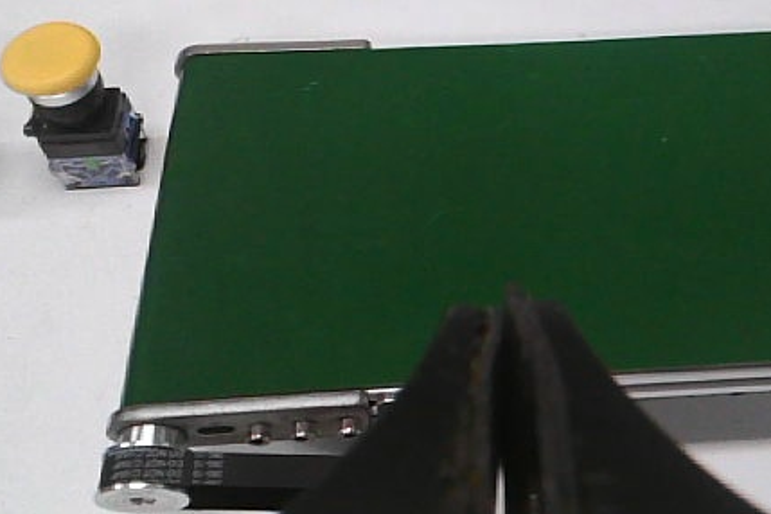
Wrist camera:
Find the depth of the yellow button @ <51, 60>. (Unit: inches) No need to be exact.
14in
